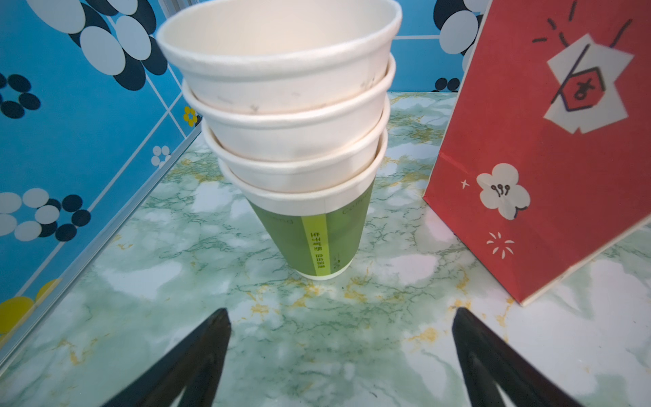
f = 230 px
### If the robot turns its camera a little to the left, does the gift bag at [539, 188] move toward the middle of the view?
no

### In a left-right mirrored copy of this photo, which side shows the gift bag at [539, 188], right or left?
left

